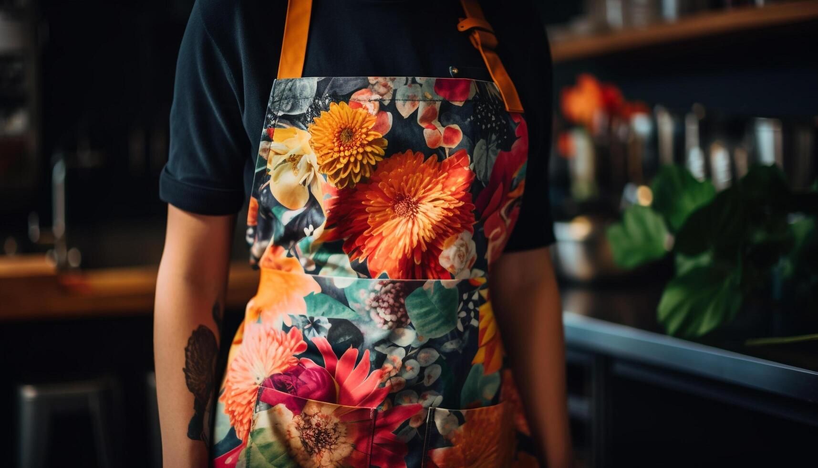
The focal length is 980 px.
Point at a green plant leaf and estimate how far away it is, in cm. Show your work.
Location: (699, 301)
Endpoints: (659, 322), (740, 279)
Size in pixels = √((740 - 659)² + (322 - 279)²) = 92 px
True size ≈ 13.0 cm
Distance from the camera = focal length × true size / size in pixels = 980 × 13.0 / 92 = 138.5 cm
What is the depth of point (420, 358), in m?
1.039
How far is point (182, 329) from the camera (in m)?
1.037
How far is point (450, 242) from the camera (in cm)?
104.9
